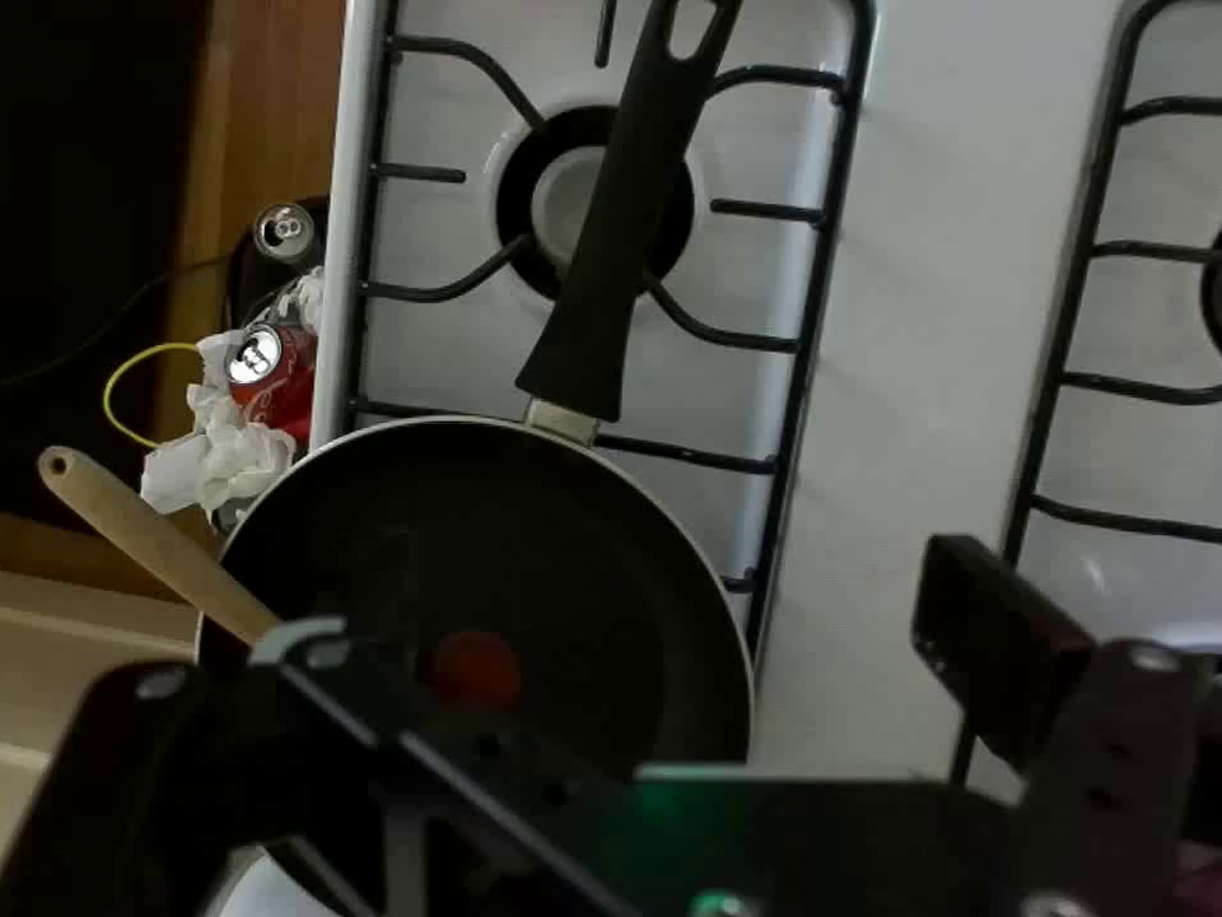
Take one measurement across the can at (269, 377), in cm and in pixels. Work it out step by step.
Actual span ≈ 8.0 cm
Edges: (264, 423), (276, 324)
Apparent span = √((276 − 264)² + (423 − 324)²) = 100 px
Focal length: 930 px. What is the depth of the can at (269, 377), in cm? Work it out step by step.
Depth = focal length × actual span / apparent span = 930 × 8.0 / 100 = 74.4 cm
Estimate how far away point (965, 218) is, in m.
0.429
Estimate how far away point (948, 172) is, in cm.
42.8
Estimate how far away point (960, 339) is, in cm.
43.6
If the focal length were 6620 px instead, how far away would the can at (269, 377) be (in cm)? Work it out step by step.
Depth = focal length × actual span / apparent span = 6620 × 8.0 / 100 = 529.6 cm
